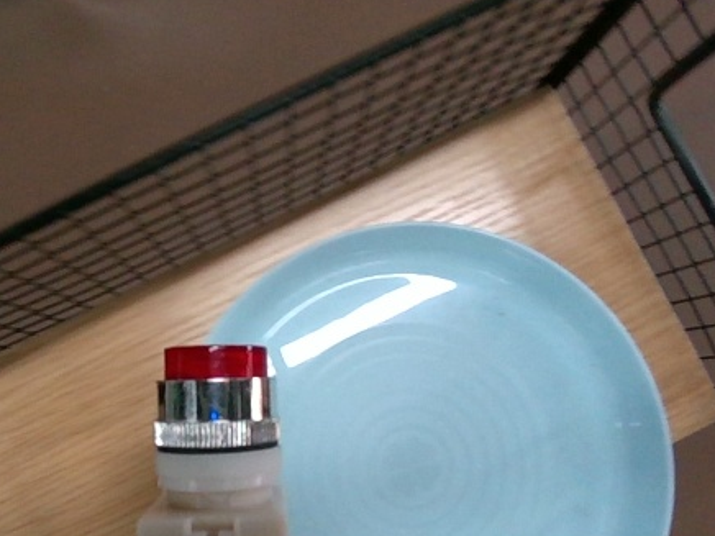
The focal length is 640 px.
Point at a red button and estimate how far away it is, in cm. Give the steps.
Position in the image: (202, 361)
Endpoints: (164, 363), (266, 361)
Size in pixels = √((266 - 164)² + (363 - 361)²) = 102 px
Actual size ≈ 2.0 cm
Depth = focal length × actual size / size in pixels = 640 × 2.0 / 102 = 12.5 cm
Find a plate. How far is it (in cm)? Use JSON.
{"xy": [476, 435], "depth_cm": 24.5}
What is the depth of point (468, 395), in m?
0.246
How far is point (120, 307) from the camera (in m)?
0.245
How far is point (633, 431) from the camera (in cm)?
23.8
